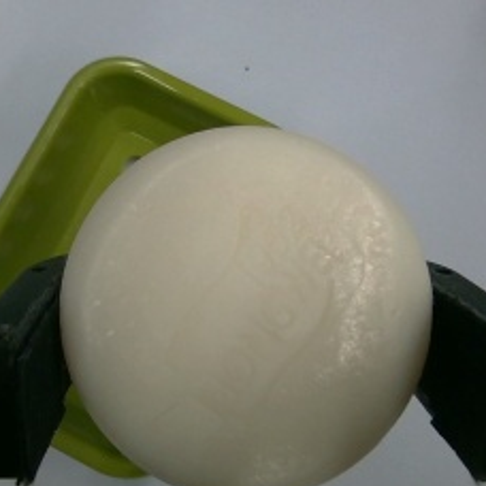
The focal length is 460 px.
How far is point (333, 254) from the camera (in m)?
0.072
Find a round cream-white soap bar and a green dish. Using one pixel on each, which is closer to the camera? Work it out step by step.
Round cream-white soap bar: pixel (246, 305), depth ≈ 7.2 cm
Green dish: pixel (126, 109), depth ≈ 18.2 cm
Depths: 7.2 < 18.2
Closer: round cream-white soap bar
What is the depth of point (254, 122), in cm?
16.3
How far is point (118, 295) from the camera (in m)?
0.074
